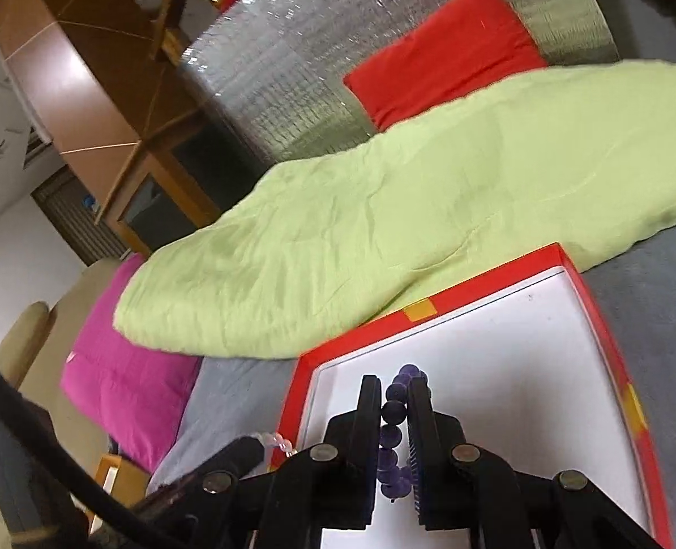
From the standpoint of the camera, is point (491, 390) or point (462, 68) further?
point (462, 68)

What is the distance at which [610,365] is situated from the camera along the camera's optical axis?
154mm

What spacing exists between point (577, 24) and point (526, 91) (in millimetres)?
488

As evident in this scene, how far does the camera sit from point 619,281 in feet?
0.64

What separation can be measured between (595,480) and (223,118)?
1.06 metres

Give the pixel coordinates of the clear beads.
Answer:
[279, 443]

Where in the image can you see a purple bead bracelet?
(393,433)

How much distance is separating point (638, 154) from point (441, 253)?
0.19 m

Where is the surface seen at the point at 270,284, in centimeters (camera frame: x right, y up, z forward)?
(-7.6, -1.1, 38.5)

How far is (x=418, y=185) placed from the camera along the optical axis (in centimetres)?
32.0

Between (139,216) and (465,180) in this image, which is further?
(139,216)

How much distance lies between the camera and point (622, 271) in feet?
0.64

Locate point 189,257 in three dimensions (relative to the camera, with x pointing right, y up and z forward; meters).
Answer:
(-0.235, 0.029, 0.514)

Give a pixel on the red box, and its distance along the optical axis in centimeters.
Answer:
(435,309), 27.8 centimeters

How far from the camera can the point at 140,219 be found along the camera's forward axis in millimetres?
965

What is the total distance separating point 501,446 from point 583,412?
5.5 centimetres

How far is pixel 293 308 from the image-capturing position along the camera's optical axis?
0.36 metres

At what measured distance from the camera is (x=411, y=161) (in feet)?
1.17

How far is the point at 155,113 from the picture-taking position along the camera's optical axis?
2.674 ft

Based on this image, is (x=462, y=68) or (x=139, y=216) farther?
(x=139, y=216)
